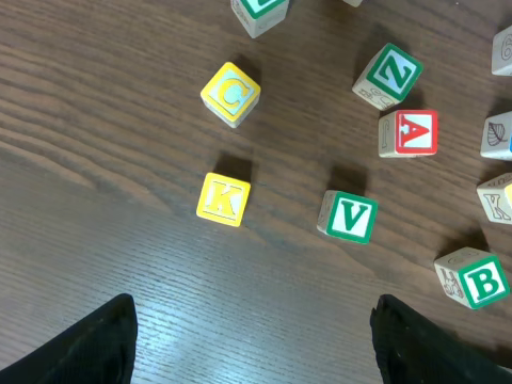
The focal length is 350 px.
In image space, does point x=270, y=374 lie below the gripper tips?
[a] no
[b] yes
b

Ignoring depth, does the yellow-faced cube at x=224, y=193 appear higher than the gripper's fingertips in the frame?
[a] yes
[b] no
a

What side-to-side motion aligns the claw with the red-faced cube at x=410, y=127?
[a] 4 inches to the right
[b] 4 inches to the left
a

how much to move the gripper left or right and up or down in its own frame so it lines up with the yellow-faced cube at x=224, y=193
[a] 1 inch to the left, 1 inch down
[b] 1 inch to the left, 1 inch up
a

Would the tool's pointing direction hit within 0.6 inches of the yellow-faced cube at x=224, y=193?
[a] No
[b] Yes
a

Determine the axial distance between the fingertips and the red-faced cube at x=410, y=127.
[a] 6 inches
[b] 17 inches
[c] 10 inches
a

